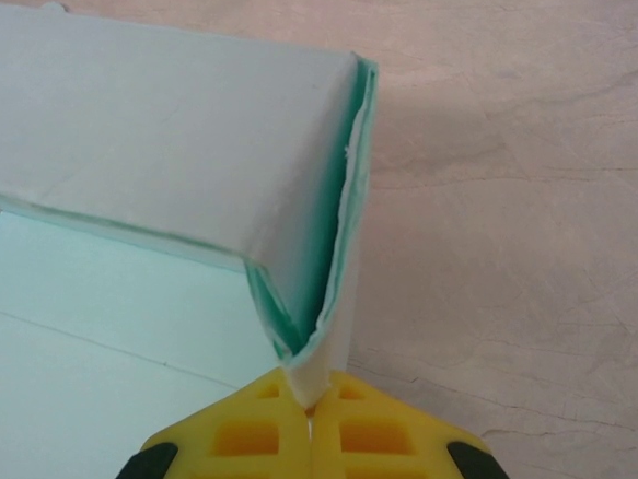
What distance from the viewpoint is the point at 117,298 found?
0.159 meters

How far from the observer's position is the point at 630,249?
208 mm

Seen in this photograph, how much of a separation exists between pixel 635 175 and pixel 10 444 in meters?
0.303

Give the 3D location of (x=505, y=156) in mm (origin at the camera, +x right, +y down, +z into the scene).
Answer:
(103, -46, 240)

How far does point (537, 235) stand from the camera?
21.8 centimetres

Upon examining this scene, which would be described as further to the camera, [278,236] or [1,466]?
[1,466]

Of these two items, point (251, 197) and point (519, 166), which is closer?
point (251, 197)

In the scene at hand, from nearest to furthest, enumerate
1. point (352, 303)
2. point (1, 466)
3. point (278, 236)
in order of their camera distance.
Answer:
1. point (278, 236)
2. point (1, 466)
3. point (352, 303)

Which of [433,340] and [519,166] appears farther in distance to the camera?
[519,166]

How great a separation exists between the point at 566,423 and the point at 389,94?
200 mm

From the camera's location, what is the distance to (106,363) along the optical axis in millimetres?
154

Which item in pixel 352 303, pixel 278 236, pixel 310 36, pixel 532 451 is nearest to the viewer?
pixel 278 236

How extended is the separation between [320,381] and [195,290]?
3.69 inches

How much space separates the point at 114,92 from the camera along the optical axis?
3.38 inches

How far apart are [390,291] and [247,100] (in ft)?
0.502

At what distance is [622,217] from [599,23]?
0.451 ft

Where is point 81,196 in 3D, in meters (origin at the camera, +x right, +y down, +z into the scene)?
(-0.042, -0.008, 0.075)

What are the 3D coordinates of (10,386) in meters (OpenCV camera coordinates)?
(-0.115, 0.055, 0.155)

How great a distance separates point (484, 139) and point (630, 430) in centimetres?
15.4

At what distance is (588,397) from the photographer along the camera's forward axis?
0.185 metres

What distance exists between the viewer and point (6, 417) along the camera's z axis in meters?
0.153

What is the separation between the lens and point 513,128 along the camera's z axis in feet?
0.811

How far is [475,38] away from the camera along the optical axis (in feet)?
0.923
